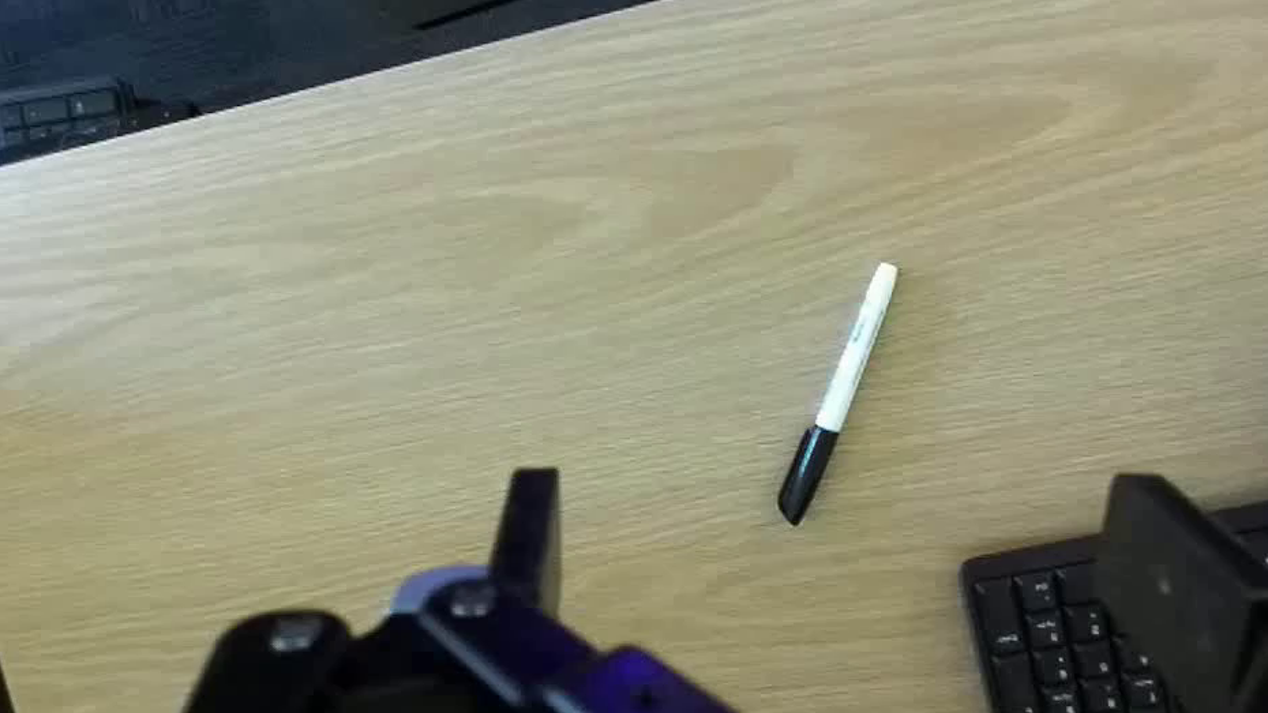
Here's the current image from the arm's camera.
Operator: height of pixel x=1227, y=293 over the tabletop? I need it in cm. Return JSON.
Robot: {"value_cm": 0.0}
